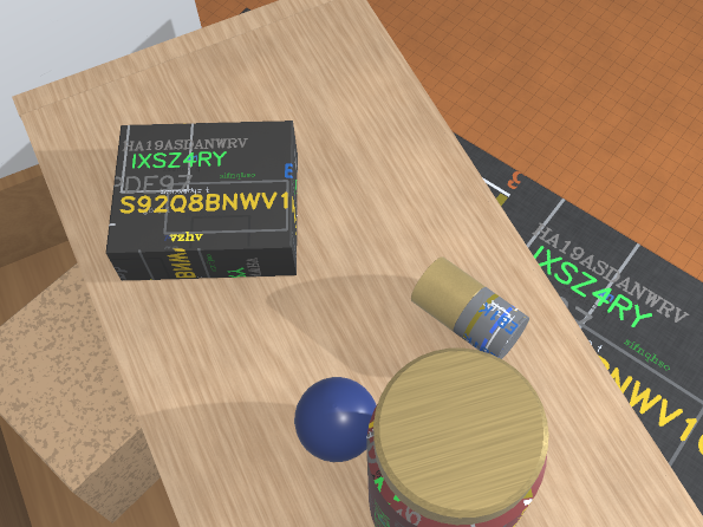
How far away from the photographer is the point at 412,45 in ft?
5.817

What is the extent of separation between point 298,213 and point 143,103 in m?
0.111

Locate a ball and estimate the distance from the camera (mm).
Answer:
(334, 418), 369 mm

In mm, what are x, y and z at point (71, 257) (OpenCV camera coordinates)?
(-175, -4, 566)

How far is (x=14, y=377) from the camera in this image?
451 mm

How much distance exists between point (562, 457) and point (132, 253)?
216 mm

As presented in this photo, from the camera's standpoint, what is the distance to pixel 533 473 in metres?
0.288

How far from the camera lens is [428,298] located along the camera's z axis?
0.410 meters

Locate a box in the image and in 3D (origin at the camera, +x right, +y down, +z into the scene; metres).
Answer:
[204,201], at (-0.069, -0.029, 0.426)

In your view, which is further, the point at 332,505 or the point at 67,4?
the point at 67,4

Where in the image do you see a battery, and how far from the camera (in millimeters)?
[469,308], 402 millimeters

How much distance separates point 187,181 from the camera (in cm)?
43.2

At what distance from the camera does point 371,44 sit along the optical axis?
508mm

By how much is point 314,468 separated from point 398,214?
5.36 inches

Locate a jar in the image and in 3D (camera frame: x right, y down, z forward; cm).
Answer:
(454, 457), at (3.4, 6.4, 29.1)

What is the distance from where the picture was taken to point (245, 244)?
415 millimetres

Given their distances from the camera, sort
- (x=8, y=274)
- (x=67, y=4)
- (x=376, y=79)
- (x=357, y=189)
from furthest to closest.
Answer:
(x=67, y=4)
(x=8, y=274)
(x=376, y=79)
(x=357, y=189)

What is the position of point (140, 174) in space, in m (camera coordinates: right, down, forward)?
(-0.101, -0.043, 0.434)

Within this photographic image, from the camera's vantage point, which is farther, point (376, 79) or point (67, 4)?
point (67, 4)

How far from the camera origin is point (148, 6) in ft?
3.250

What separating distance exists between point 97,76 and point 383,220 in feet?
0.599
